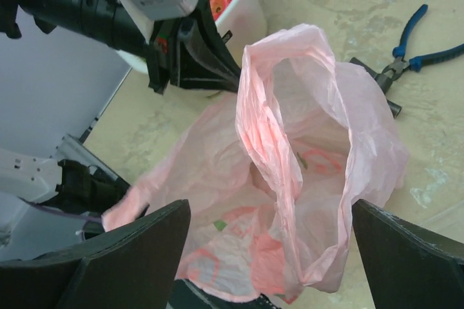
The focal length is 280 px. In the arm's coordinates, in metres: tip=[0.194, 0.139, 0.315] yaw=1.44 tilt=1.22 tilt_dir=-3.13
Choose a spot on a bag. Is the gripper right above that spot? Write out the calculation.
Bag: at (280, 157)
Where the gripper would land: (349, 246)
Offset right in the picture ≈ 0.011 m (measured parallel to the ground, though from here the point appears left of the landing spot)
Offset up in the picture ≈ 0.023 m
Picture right, in the arm's axes = (cos(yaw), sin(yaw)) = (cos(1.44), sin(1.44)) = (0.130, 0.991)
Picture up, in the arm's axes = (-sin(yaw), cos(yaw)) = (-0.991, 0.130)
Move = offset right × picture right + offset up × picture up = 0.011 × (0.130, 0.991) + 0.023 × (-0.991, 0.130) = (-0.021, 0.014) m
Goal = tip + move = (0.194, 0.139) + (-0.021, 0.014) = (0.173, 0.153) m
Distance to move = √((-0.021)² + 0.014²) = 0.025 m
Lined up (within 0.02 m)? 0.025 ≥ 0.02, so no
